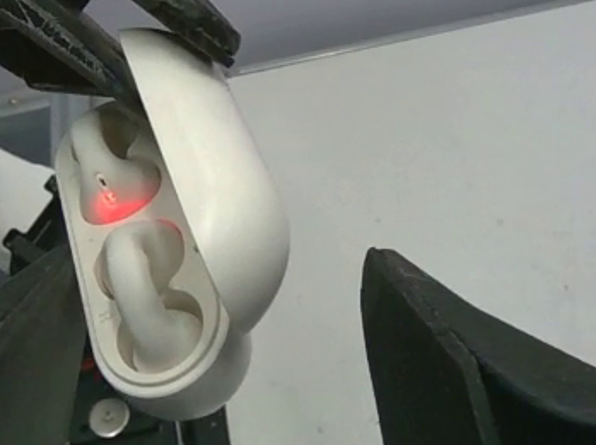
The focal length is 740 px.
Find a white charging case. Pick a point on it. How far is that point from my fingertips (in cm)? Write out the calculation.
Where the fingertips would meet: pixel (223, 265), depth ≈ 14.9 cm
White charging case: pixel (216, 200), depth ≈ 10.5 cm
Ahead = object depth − fingertip depth = 10.5 − 14.9 = -4.4 cm
Right of the fingertips ≈ 0.0 cm
Down from the fingertips ≈ -1.5 cm
Total distance = √(ahead² + right² + down²) = √((-4.4)² + 0.0² + (-1.5)²) = 4.6 cm
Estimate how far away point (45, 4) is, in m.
0.129
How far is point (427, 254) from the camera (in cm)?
59.5
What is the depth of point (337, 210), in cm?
63.4
